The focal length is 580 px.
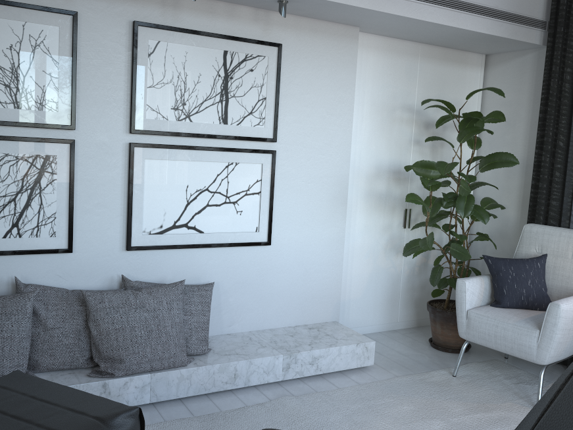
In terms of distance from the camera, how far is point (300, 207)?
10.8ft

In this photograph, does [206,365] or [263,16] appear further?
[263,16]

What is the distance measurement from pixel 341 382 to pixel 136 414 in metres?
1.45

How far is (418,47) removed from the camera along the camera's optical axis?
370 centimetres

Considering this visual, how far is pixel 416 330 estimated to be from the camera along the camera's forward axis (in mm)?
3939

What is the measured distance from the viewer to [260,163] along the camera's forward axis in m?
3.12

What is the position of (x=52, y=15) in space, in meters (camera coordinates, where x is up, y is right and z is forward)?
(0.87, -1.02, 2.53)

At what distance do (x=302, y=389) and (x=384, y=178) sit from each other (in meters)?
1.47

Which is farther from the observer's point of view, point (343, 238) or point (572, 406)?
point (343, 238)

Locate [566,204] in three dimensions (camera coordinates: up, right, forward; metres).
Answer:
(0.06, 1.61, 3.36)

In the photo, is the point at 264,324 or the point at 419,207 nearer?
the point at 264,324

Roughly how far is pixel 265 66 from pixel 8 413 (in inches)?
80.5

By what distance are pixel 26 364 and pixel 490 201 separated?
281 centimetres

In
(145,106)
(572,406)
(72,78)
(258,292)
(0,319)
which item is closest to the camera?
(572,406)

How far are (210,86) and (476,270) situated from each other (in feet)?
6.28

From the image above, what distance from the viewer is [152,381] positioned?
2.59m

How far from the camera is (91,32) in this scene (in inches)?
104

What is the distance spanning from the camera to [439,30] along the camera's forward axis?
3.30 m

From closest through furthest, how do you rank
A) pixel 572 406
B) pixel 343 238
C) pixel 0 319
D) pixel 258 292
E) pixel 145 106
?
pixel 572 406 → pixel 0 319 → pixel 145 106 → pixel 258 292 → pixel 343 238

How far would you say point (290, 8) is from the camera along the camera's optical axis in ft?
9.76

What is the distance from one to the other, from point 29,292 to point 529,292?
2441 millimetres

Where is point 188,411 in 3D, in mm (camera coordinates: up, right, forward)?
(-865, -432, 2587)

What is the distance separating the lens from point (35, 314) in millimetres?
2533
